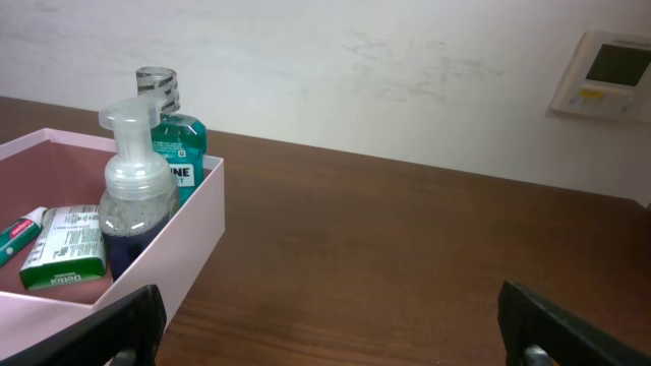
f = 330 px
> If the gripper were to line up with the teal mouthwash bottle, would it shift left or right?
Left
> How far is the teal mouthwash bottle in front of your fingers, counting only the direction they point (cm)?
~20.8 cm
